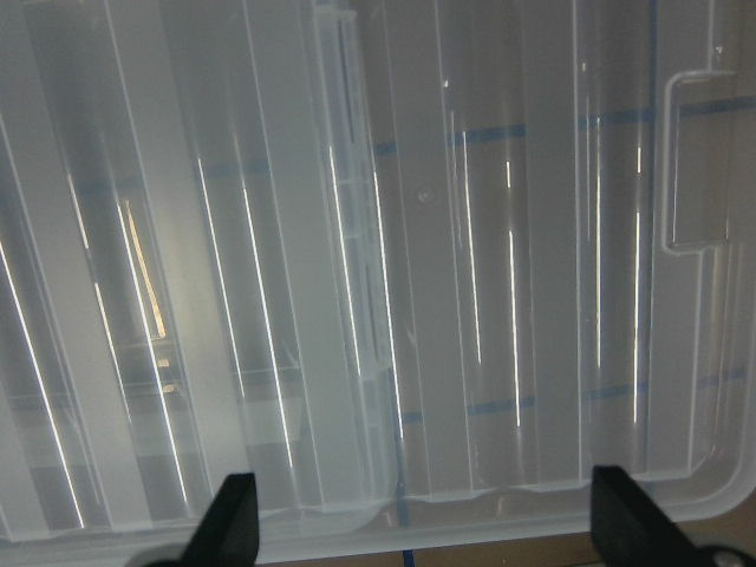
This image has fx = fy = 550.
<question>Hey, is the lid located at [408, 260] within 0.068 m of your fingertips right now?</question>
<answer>No.</answer>
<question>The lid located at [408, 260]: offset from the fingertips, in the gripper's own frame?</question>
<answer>0.002 m right, then 0.056 m up, then 0.125 m forward.</answer>
